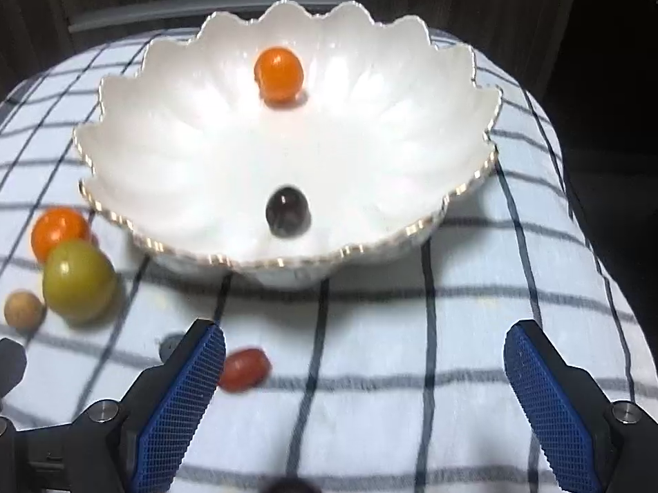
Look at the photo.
A box must be placed so both the blueberry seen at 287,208 and the green fruit seen at 80,277 are to its left in the image. Which one should it sit just beside, the blueberry or the green fruit seen at 80,277? -> The blueberry
Told to pick the object farther right in the photo, which should the robot choose: the green fruit seen at 80,277 or the blueberry? -> The blueberry
